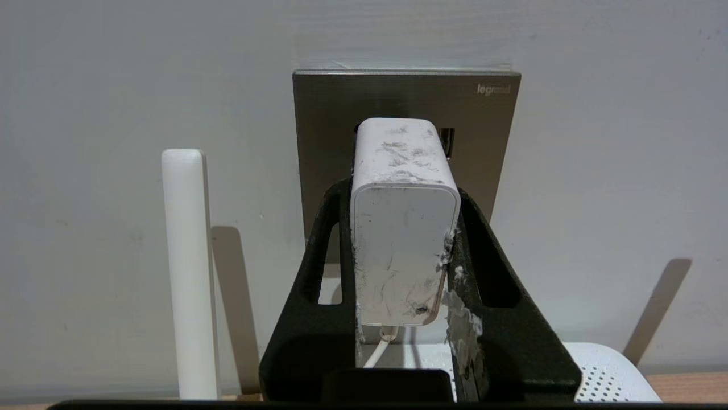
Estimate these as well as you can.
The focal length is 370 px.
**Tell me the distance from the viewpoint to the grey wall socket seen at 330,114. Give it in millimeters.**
About 138 millimetres.

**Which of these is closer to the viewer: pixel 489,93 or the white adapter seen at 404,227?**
The white adapter seen at 404,227.

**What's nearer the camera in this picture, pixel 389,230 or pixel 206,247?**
Pixel 389,230.

